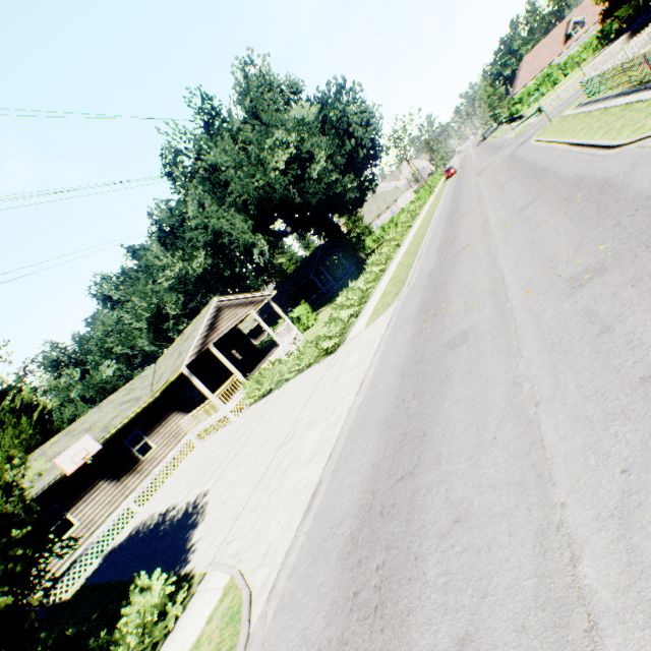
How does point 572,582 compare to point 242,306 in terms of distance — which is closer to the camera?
point 572,582

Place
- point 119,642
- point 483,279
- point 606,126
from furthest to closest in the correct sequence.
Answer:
point 606,126 → point 483,279 → point 119,642

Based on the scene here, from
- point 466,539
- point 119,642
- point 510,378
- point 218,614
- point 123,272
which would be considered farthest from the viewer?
point 123,272

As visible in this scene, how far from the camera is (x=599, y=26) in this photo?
2344 inches

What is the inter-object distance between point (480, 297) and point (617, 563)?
7153 mm

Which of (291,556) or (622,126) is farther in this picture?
(622,126)

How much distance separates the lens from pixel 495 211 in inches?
621

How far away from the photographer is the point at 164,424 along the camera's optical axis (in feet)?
70.3

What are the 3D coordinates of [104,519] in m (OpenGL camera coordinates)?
(-11.64, -10.19, -17.12)

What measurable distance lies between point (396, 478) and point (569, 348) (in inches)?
140

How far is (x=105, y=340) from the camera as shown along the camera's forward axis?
64.6 m

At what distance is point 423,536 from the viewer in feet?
14.4

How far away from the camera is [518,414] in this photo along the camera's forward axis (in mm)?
4898

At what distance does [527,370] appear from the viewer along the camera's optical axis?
5508mm

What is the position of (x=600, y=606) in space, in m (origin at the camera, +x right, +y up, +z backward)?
(2.28, -2.33, -2.69)

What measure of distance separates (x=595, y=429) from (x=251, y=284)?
178 ft

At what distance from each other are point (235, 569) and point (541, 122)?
130 feet

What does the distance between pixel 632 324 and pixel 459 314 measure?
4561 millimetres

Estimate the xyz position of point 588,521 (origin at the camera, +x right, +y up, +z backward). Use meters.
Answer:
(2.60, -1.94, -3.22)

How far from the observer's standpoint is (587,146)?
44.4ft

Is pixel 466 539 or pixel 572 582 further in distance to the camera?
pixel 466 539

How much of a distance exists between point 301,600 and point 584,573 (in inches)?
155

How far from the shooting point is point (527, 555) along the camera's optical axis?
3346mm
